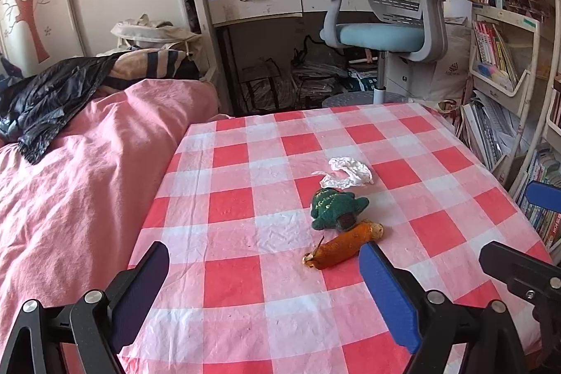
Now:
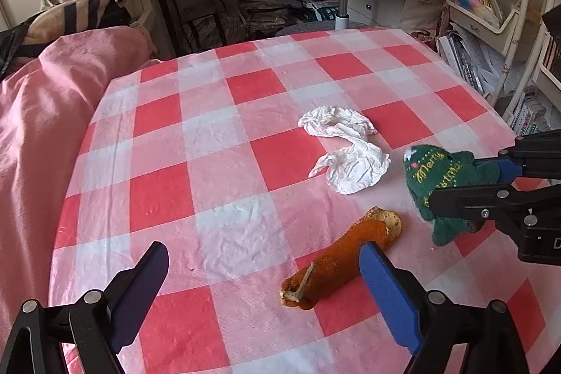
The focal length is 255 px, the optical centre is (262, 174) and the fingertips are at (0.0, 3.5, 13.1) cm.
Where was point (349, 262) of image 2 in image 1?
[346, 246]
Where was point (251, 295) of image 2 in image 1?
[285, 262]
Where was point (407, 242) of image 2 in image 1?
[387, 242]
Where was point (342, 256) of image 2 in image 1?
[342, 241]
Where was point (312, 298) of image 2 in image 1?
[321, 262]
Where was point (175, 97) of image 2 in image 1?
[244, 145]
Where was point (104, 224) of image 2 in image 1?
[188, 217]
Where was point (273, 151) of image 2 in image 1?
[309, 186]
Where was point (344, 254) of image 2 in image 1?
[343, 240]
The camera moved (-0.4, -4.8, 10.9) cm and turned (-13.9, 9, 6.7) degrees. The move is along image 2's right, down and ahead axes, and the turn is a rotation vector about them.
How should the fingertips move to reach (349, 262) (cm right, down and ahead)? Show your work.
Match in image 1: (346, 246)
Lens distortion: small
Without the rotation = (346, 246) rotated by (13.9, -9, -6.7) degrees = (305, 174)
Disparity in y = 174 - 262 = -88 px
Pixels from centre = 174 - 174 = 0 px
Depth = (focal length * move down - pixels from centre * move ahead) / disparity = (255 * (-4.8) - 0 * 10.9) / (-88) = (-1224 - 0) / (-88) = -1224 / (-88) = 13.9 cm
Right of the camera ≈ 5.2 cm
Down from the camera ≈ 5.2 cm
Offset = (right, down, depth) - fingertips = (5.2, 5.2, 13.9) - (0.0, 3.5, 13.1) = (5.2, 1.7, 0.8) cm
Would the fingertips close on that exact spot? no
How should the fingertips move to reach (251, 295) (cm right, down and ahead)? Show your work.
Match in image 1: (285, 262)
Lens distortion: small
Without the rotation = (285, 262) rotated by (13.9, -9, -6.7) degrees = (251, 196)
Disparity in y = 196 - 295 = -99 px
Pixels from centre = 196 - 174 = 22 px
Depth = (focal length * move down - pixels from centre * move ahead) / disparity = (255 * (-4.8) - 22 * 10.9) / (-99) = (-1224 - 239.8) / (-99) = -1463.8 / (-99) = 14.8 cm
Right of the camera ≈ -0.7 cm
Down from the camera ≈ 7.7 cm
Offset = (right, down, depth) - fingertips = (-0.7, 7.7, 14.8) - (0.0, 3.5, 13.1) = (-0.7, 4.2, 1.7) cm
Would the fingertips close on that exact spot? no
